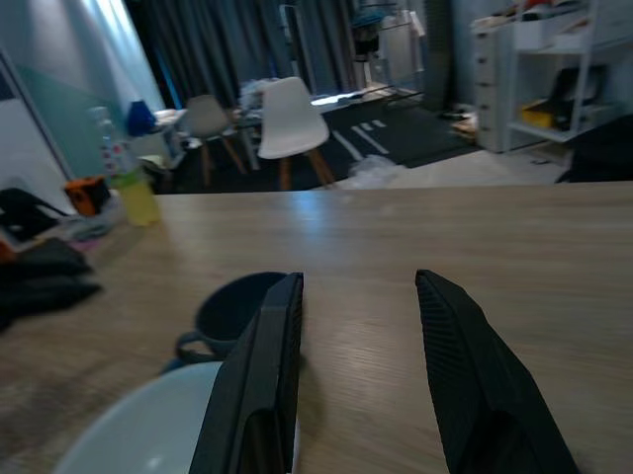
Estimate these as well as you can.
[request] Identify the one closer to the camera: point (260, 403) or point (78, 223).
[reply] Point (260, 403)
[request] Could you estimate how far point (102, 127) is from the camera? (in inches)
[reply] About 26.5 in
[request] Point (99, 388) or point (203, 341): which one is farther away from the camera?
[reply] Point (99, 388)
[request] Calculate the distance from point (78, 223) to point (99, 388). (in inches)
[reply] About 20.8 in
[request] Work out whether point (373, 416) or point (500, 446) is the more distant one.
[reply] Point (373, 416)
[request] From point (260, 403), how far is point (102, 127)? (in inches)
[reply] About 28.8 in
